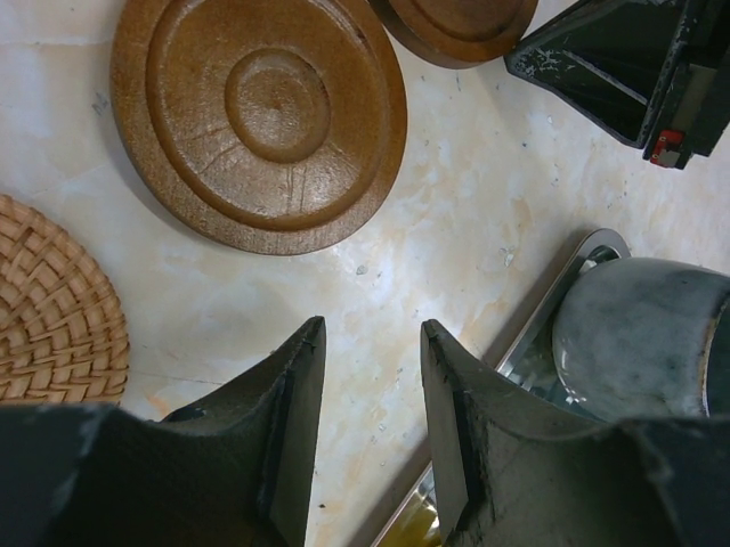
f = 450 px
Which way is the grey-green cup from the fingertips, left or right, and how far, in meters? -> right: 0.130 metres
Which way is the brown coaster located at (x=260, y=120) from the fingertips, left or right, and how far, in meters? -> left: 0.041 metres
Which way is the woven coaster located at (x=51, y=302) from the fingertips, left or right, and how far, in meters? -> left: 0.098 metres
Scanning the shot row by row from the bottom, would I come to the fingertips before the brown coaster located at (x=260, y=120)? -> yes
